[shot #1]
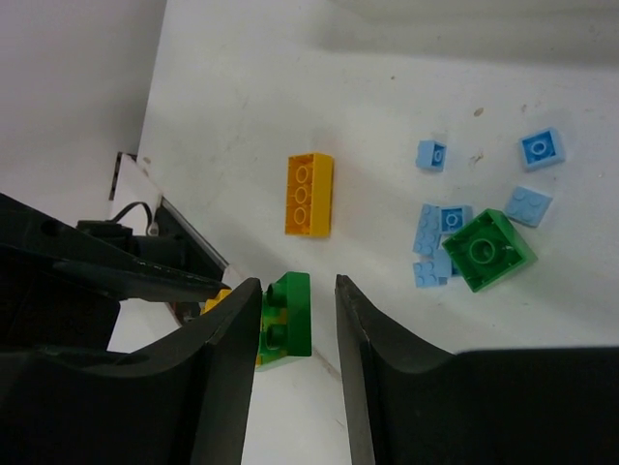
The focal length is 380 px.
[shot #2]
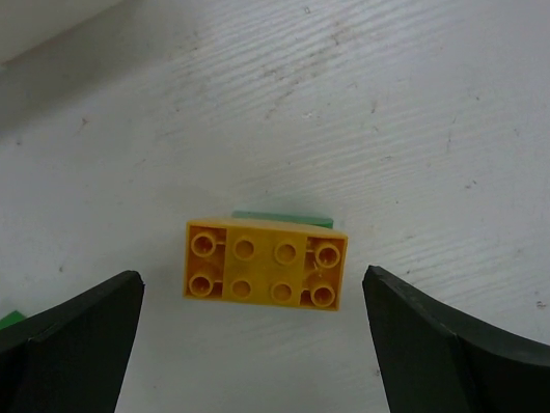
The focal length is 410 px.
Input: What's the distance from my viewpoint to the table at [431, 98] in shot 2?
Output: Maybe 19 centimeters.
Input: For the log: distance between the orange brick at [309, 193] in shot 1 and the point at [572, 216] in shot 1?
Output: That's roughly 17 centimeters.
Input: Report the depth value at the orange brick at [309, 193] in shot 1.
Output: Around 29 centimeters.
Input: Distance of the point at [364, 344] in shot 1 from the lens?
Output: Roughly 8 centimeters from the viewpoint.
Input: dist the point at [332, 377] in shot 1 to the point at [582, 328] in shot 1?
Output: 18 centimeters
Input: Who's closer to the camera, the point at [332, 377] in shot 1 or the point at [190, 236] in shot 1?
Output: the point at [332, 377] in shot 1
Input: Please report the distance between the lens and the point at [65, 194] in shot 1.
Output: Approximately 66 centimeters.
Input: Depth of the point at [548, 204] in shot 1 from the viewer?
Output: Its depth is about 19 centimeters.
